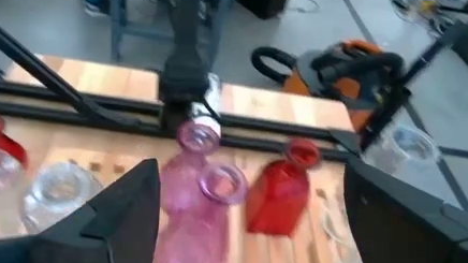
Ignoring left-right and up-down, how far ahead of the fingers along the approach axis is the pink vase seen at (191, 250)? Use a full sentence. For the fingertips to be even with the pink vase seen at (191, 250), the arm must advance 13.7 cm.
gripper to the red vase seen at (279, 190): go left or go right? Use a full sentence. In this image, the red vase seen at (279, 190) sits on the gripper's right.
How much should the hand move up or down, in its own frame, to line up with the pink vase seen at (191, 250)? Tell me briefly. Go 14.4 cm down.
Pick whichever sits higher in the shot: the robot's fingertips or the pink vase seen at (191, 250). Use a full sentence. The robot's fingertips are higher in the shot.
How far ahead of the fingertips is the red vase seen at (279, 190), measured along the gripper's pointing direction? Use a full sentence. Along the gripper's pointing direction, the red vase seen at (279, 190) lies ahead of the fingertips by 19.4 cm.
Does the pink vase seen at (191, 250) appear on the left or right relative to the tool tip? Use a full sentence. Compared with the jaws, the pink vase seen at (191, 250) is off to the left.
